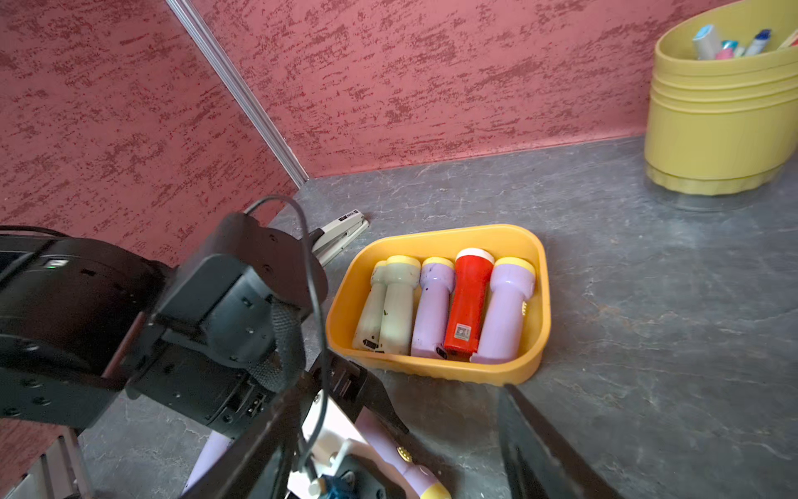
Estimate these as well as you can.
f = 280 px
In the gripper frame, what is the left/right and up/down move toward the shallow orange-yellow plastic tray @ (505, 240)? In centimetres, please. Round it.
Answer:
13 cm to the right, then 6 cm down
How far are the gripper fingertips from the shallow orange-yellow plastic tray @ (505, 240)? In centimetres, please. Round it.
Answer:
28 cm
